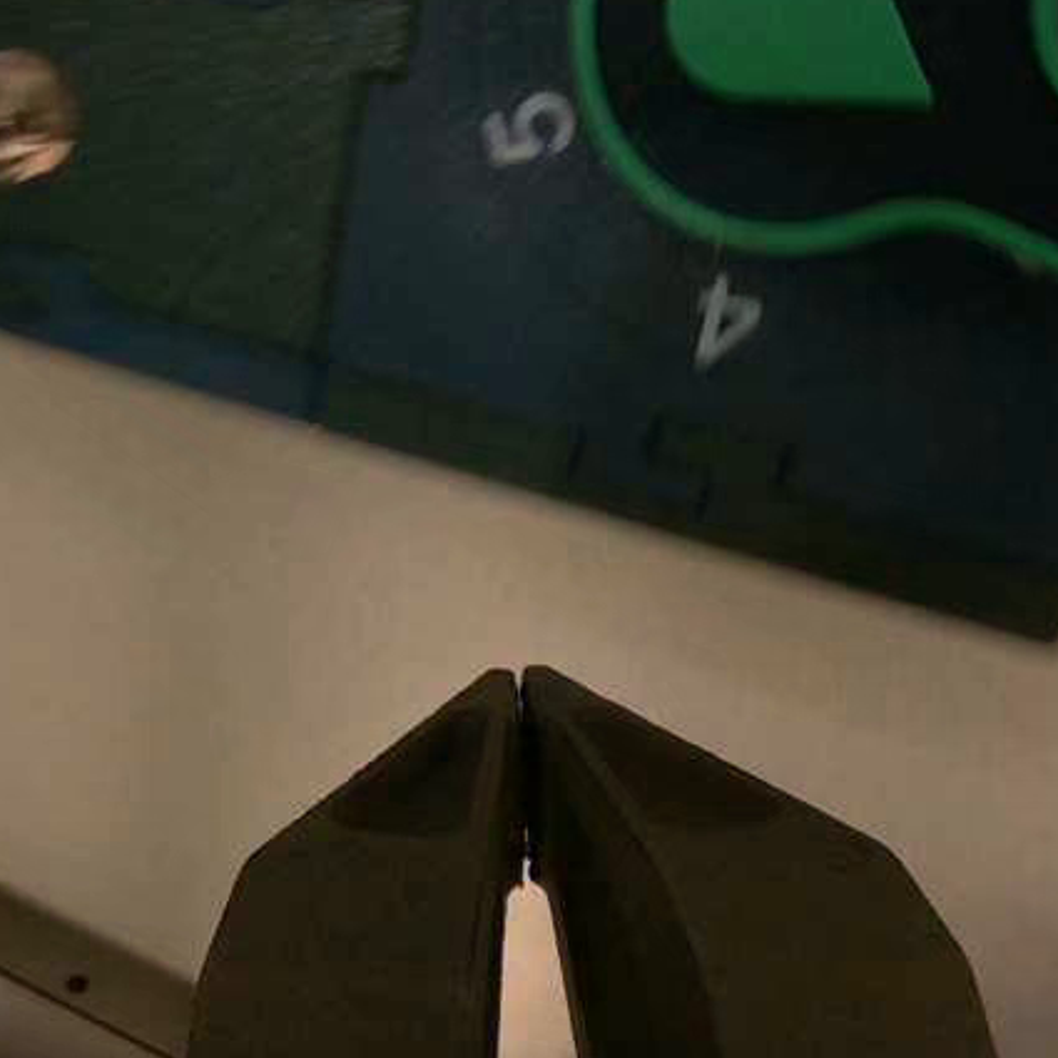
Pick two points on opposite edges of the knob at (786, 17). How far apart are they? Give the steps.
Real span ~ 2.5 cm
Edge pixels: (665, 17), (899, 17)
Apparent span = 899 - 665 = 234 px
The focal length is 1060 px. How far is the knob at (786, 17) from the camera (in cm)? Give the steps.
Distance from the camera = focal length * real span / apparent span = 1060 * 2.5 / 234 = 11.3 cm
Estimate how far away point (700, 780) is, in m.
0.099
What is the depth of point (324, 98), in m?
0.134
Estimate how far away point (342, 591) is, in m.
0.259
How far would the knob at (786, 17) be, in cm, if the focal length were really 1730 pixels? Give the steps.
Distance from the camera = focal length * real span / apparent span = 1730 * 2.5 / 234 = 18.5 cm
